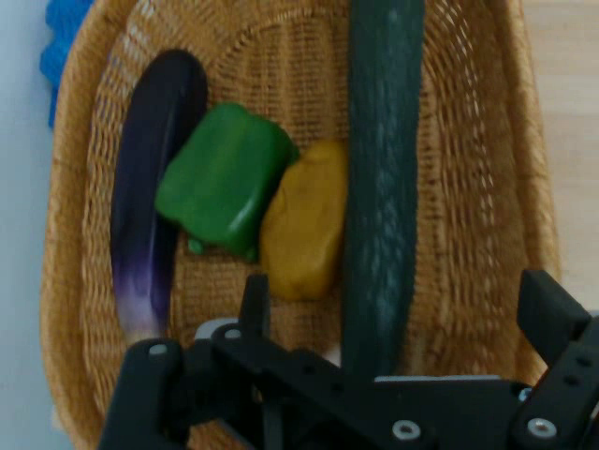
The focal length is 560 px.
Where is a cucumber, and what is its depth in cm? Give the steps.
Location: (386, 27)
Opposite edges: (349, 188), (416, 190)
Apparent size = √((416 - 349)² + (190 - 188)²) = 67 px
Actual size ≈ 3.3 cm
Depth = focal length × actual size / apparent size = 560 × 3.3 / 67 = 27.6 cm
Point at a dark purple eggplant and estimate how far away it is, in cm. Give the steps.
Location: (167, 108)
Opposite edges: (125, 335), (176, 50)
Apparent size = √((176 - 125)² + (335 - 50)²) = 290 px
Actual size ≈ 17.7 cm
Depth = focal length × actual size / apparent size = 560 × 17.7 / 290 = 34.2 cm
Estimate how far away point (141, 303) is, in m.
0.326
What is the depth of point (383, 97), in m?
0.268
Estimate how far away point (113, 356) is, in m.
0.328
